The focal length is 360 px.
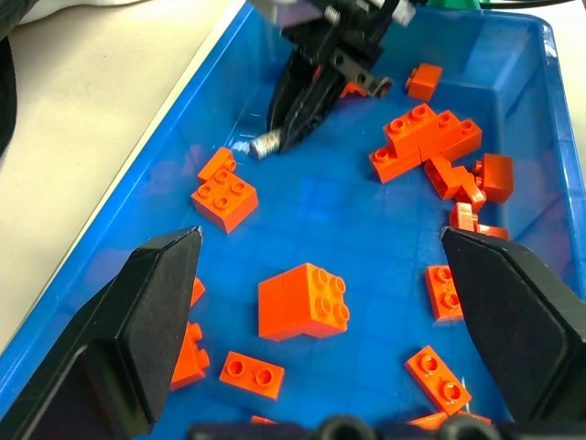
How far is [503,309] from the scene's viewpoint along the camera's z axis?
0.072 metres

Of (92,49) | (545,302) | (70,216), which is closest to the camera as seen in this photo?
(545,302)

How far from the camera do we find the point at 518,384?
0.067 meters

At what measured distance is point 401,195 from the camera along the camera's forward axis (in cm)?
24.3

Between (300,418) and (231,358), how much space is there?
0.044 meters

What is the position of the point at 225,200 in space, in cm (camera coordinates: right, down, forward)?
(-4.1, -1.3, 22.6)

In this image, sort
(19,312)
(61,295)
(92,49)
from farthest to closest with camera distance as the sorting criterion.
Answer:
(92,49) > (19,312) > (61,295)

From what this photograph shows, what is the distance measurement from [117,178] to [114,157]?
0.024 metres

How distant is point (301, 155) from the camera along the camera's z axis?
0.266 meters

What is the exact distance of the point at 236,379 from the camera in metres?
0.176

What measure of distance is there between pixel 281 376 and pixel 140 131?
0.734ft

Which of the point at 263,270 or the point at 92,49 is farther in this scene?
the point at 92,49

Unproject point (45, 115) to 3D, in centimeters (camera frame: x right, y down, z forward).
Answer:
(-21.4, -9.2, 31.0)

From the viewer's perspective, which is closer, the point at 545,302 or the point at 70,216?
the point at 545,302

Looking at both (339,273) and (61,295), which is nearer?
(61,295)

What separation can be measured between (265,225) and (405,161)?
103mm

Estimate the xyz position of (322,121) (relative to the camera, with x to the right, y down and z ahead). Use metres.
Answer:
(0.024, -0.078, 0.282)

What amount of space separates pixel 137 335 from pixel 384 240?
0.183m

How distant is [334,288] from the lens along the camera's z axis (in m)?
0.187

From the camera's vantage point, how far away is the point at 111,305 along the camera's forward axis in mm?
63

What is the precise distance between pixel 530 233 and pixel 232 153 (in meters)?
0.197

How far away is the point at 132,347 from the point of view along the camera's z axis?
0.060 metres

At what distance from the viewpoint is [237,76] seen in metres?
0.277
